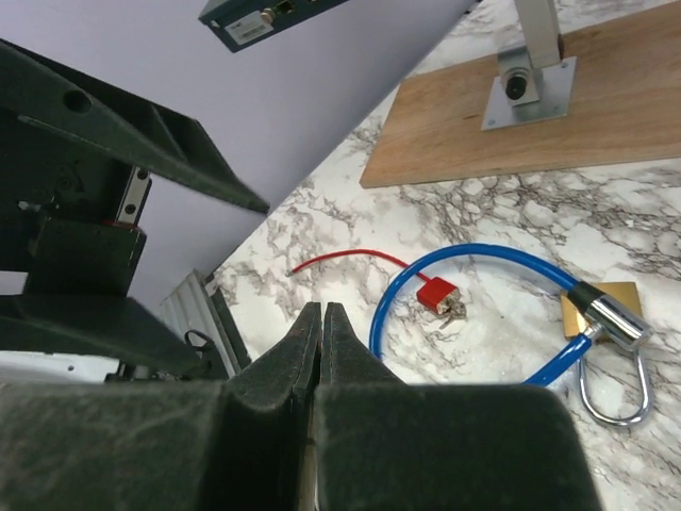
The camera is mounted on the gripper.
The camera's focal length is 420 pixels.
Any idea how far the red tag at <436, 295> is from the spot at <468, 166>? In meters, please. 0.180 m
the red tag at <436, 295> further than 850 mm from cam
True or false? False
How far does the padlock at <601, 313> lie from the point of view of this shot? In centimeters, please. 31.5 cm
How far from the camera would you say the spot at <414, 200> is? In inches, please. 21.6 in
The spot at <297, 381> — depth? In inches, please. 3.2 in
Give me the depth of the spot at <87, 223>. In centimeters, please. 20.4 cm
